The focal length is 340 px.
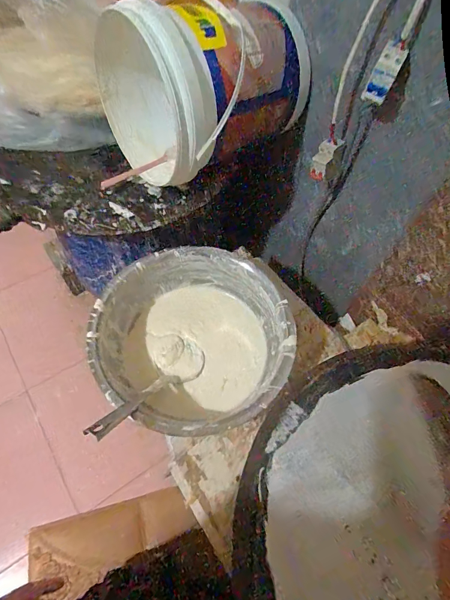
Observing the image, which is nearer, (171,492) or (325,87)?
(325,87)

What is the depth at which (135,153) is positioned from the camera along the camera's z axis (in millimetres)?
748

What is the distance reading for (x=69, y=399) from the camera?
49.91 inches

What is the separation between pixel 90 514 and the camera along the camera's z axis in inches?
40.95

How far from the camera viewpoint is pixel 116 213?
0.707 metres

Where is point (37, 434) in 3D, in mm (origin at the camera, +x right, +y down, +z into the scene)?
(-657, 470, 1201)

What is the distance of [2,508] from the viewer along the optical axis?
3.499 feet

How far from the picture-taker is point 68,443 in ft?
3.904

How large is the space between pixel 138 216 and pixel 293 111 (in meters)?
0.383

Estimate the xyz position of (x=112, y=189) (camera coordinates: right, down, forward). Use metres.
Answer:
(-0.239, -0.234, 0.728)

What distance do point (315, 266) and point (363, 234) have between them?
0.456ft

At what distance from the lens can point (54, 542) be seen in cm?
100.5

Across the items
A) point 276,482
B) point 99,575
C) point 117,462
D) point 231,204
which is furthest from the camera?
point 117,462

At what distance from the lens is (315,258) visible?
2.861 feet

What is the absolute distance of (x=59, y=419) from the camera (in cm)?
123.2

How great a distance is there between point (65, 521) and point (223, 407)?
0.723 meters

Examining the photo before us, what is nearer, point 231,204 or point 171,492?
point 231,204

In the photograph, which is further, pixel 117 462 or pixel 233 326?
pixel 117 462

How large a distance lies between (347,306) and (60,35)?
854mm

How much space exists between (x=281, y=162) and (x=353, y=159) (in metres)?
0.148

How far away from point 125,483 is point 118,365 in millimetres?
609

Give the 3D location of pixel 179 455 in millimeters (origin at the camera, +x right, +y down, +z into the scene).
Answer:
(-90, 310, 683)

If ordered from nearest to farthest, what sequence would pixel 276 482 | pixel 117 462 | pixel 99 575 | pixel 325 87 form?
1. pixel 276 482
2. pixel 325 87
3. pixel 99 575
4. pixel 117 462
